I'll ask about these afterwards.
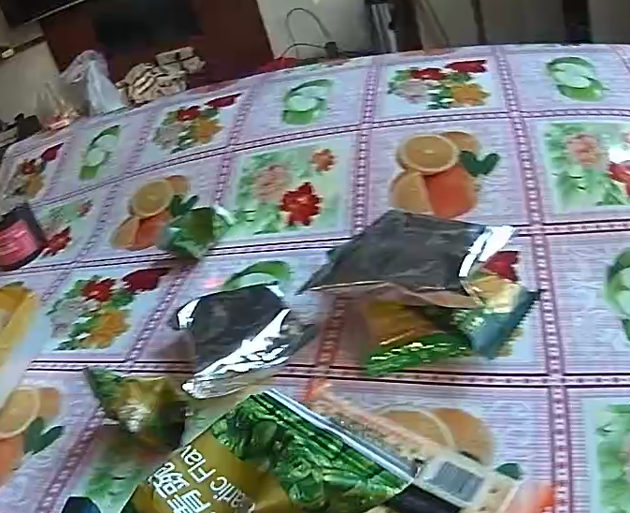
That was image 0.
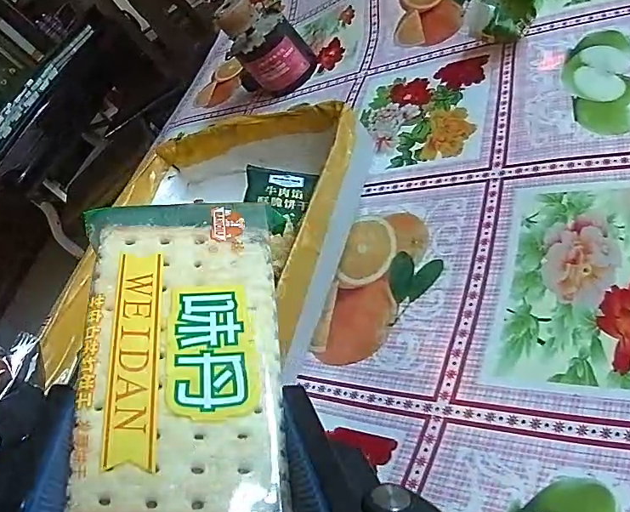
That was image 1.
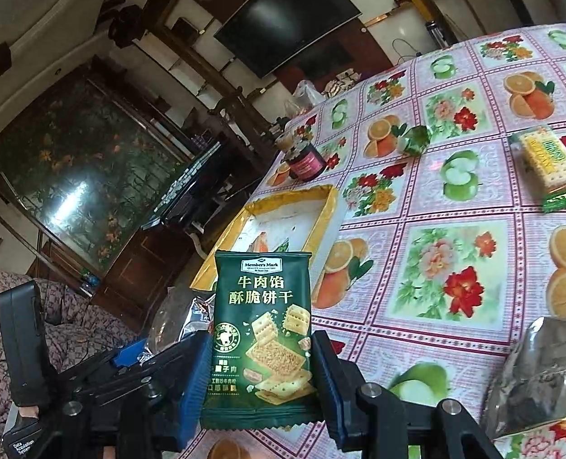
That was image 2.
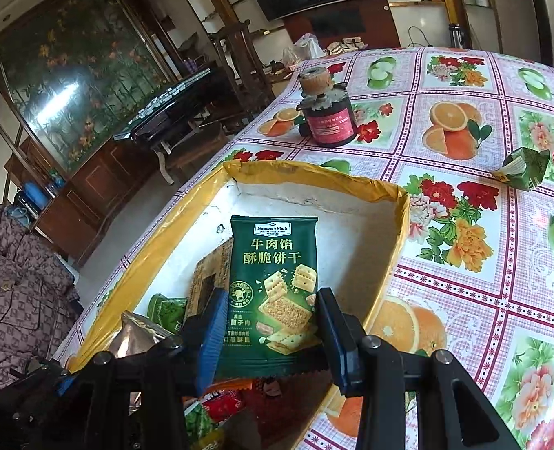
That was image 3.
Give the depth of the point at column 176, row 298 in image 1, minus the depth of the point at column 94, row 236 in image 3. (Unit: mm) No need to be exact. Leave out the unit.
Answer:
-2030
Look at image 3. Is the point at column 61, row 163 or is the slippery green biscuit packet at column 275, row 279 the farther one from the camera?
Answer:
point at column 61, row 163
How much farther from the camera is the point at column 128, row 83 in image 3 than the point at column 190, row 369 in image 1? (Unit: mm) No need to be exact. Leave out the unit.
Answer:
2091
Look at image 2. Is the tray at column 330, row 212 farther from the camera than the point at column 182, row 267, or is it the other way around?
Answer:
point at column 182, row 267
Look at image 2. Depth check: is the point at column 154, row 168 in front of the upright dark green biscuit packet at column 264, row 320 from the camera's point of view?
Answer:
nope
